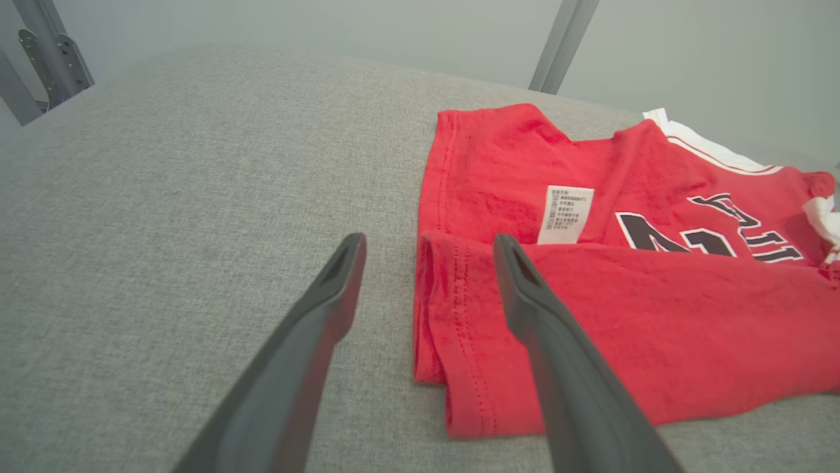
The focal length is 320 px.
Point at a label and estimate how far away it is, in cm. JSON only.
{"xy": [564, 217], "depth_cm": 16.6}
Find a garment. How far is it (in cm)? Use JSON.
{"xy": [710, 326], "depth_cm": 16.5}
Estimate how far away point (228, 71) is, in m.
0.31
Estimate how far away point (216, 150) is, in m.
0.21
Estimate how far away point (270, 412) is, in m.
0.06
